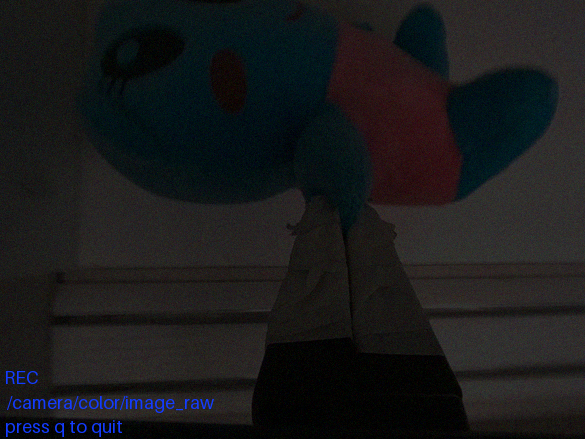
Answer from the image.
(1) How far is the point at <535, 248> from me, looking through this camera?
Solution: about 27.2 centimeters
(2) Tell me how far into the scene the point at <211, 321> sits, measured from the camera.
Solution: about 26.0 centimeters
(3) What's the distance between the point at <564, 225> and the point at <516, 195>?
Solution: about 4.3 centimeters
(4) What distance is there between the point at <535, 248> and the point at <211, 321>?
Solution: about 23.0 centimeters
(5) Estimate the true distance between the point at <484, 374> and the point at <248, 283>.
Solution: about 17.7 centimeters
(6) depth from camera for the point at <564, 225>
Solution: about 27.2 centimeters
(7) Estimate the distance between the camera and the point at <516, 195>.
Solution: about 26.9 centimeters
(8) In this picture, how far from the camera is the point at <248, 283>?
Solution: about 26.1 centimeters
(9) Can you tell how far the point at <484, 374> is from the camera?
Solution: about 27.0 centimeters
